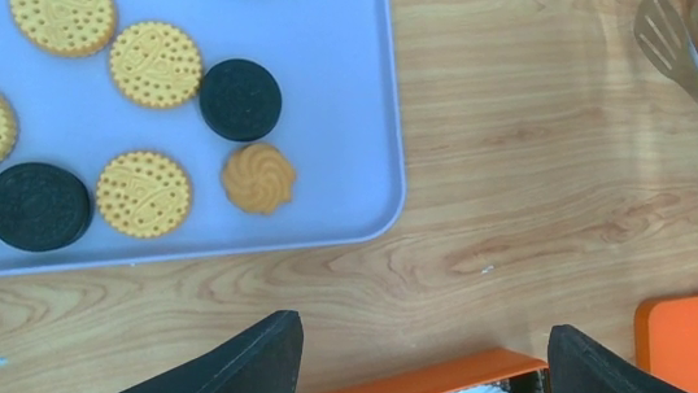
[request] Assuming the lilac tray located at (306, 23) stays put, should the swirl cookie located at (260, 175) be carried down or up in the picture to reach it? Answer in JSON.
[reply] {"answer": "up"}
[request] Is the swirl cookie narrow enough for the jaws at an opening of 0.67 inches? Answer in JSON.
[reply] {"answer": false}
